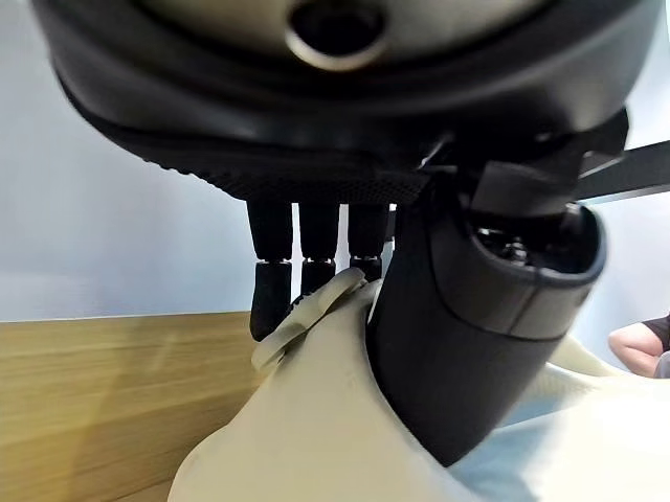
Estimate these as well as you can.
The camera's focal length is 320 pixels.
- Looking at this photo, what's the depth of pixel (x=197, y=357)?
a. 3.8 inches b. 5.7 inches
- b. 5.7 inches
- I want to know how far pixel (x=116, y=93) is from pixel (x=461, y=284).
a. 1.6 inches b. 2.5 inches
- b. 2.5 inches
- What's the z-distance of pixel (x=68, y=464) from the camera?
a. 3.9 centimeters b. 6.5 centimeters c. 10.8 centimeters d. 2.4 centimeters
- c. 10.8 centimeters
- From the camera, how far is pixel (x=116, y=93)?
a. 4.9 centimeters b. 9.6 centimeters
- a. 4.9 centimeters
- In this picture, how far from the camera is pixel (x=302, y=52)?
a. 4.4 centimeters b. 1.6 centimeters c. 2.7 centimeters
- a. 4.4 centimeters
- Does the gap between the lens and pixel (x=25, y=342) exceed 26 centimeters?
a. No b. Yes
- a. No
